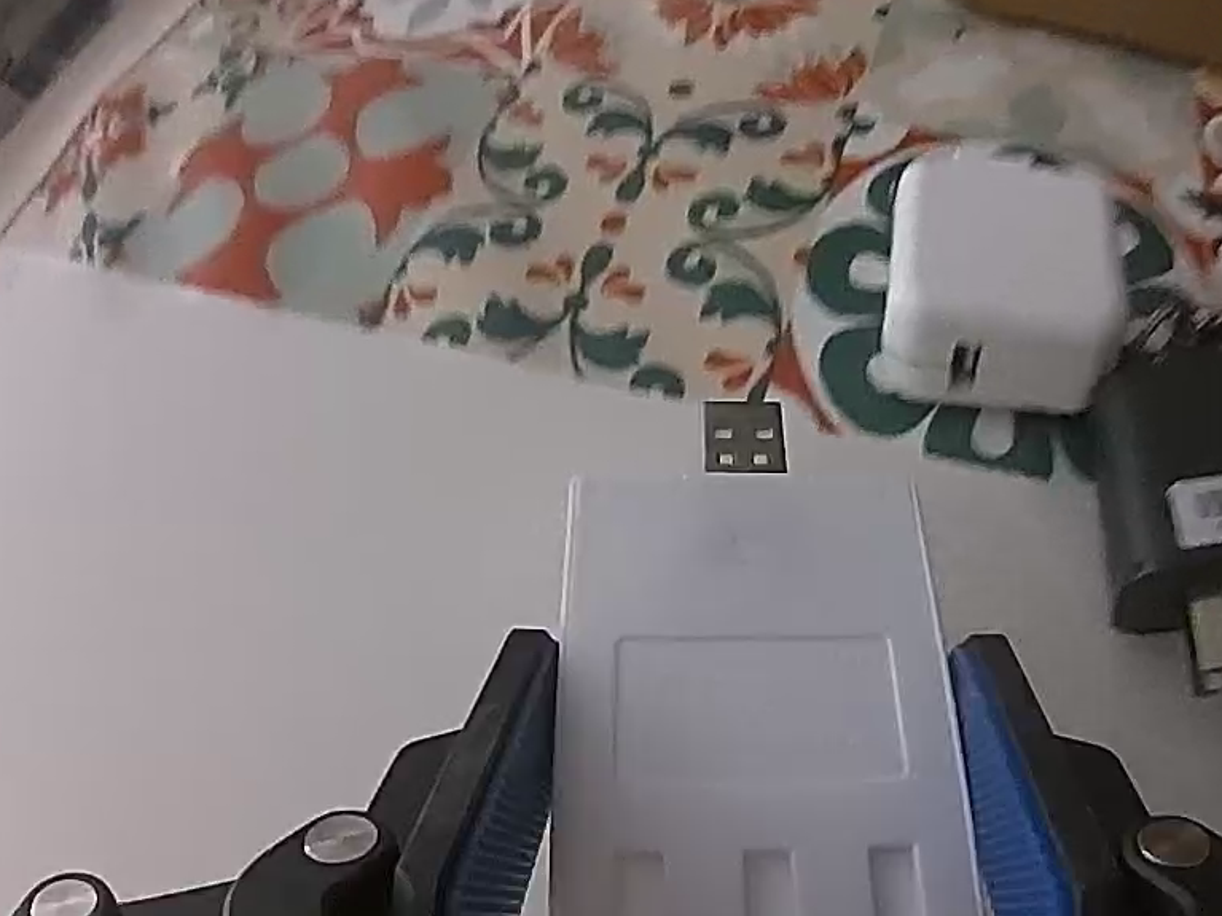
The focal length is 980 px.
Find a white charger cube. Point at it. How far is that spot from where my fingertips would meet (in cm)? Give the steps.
Where the fingertips would meet: at (754, 664), depth ≈ 13.1 cm
White charger cube: at (1009, 300), depth ≈ 16.8 cm
Forward = object depth - fingertip depth = 16.8 - 13.1 = 3.7 cm
Right of the fingertips ≈ 4.5 cm
Down from the fingertips ≈ -5.4 cm
Straight-line distance = √(forward² + right² + down²) = √(3.7² + 4.5² + (-5.4)²) = 7.9 cm
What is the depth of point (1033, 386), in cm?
17.7
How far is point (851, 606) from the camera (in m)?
0.121
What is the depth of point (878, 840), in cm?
10.3
